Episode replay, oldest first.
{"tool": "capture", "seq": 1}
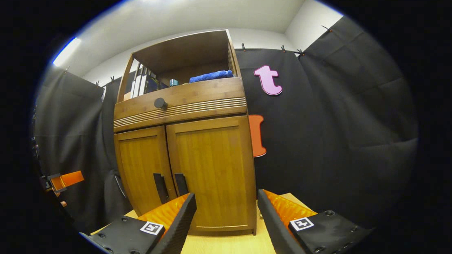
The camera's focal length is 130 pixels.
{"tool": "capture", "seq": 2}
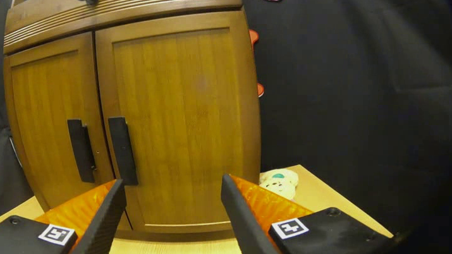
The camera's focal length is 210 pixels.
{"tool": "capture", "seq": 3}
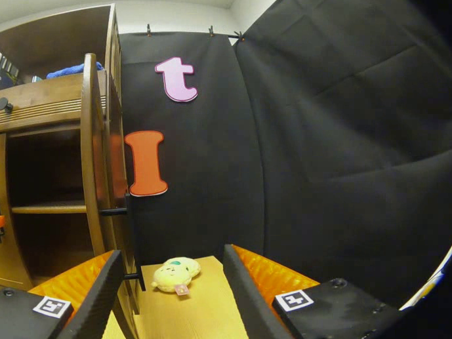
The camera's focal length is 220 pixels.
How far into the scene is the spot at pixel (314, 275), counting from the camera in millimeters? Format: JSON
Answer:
{"result_mm": 738}
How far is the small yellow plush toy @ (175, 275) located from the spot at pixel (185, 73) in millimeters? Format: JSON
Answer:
{"result_mm": 1050}
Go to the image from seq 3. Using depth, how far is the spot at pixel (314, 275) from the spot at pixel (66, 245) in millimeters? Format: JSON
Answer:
{"result_mm": 1040}
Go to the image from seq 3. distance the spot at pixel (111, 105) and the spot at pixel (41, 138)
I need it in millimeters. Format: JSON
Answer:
{"result_mm": 230}
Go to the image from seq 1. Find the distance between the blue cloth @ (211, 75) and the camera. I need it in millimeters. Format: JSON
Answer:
{"result_mm": 484}
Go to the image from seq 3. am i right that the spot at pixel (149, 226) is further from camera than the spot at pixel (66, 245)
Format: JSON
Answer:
{"result": true}
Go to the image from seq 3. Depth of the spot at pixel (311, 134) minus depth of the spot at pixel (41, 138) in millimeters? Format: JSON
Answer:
{"result_mm": 420}
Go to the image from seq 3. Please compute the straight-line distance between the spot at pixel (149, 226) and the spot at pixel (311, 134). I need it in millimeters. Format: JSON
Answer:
{"result_mm": 849}
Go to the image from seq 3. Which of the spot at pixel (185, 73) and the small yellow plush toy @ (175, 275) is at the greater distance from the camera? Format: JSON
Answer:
{"result": "spot at pixel (185, 73)"}
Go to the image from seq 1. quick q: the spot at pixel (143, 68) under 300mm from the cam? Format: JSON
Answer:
{"result": false}
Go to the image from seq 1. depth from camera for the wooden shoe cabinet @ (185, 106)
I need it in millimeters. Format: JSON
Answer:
{"result_mm": 431}
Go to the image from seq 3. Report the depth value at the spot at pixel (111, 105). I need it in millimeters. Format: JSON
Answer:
{"result_mm": 470}
